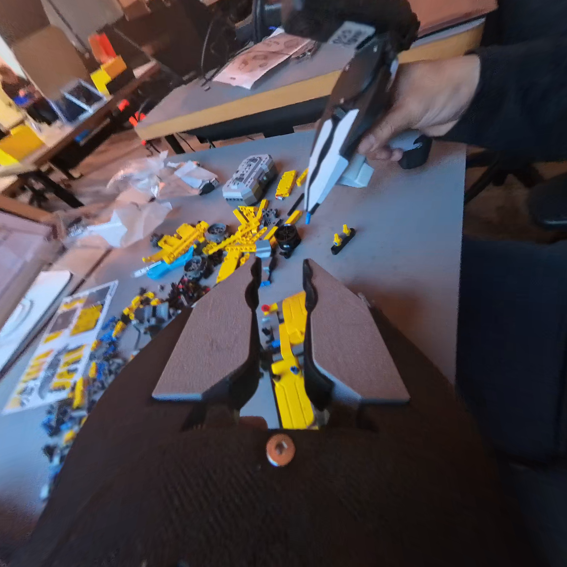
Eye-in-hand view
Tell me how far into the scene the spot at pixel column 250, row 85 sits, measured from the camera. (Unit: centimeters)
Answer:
45.4 centimeters
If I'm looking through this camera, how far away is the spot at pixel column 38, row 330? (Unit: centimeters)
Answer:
41.7 centimeters
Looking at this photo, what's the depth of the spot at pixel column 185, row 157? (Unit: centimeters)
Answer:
62.4 centimeters
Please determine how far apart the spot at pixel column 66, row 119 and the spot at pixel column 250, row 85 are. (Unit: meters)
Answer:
1.754 meters
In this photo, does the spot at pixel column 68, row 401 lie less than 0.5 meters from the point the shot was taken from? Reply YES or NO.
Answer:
YES
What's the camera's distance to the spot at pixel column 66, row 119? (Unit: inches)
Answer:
58.0 inches
